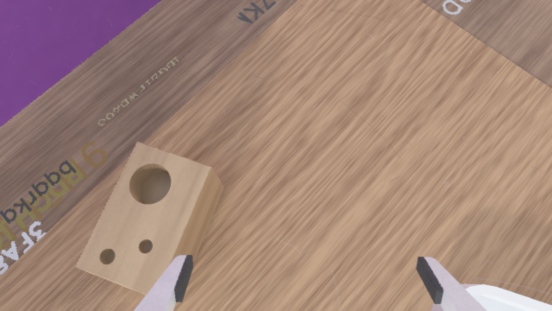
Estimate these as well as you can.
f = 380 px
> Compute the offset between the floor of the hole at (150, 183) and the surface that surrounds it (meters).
0.016
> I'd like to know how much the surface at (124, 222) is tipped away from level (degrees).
0
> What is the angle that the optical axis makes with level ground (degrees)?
72
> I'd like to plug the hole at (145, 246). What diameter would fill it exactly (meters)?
0.006
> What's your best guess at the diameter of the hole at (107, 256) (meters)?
0.007
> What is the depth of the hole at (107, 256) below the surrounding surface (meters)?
0.006
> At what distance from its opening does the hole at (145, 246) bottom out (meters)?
0.006
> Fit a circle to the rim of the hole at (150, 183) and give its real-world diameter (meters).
0.019
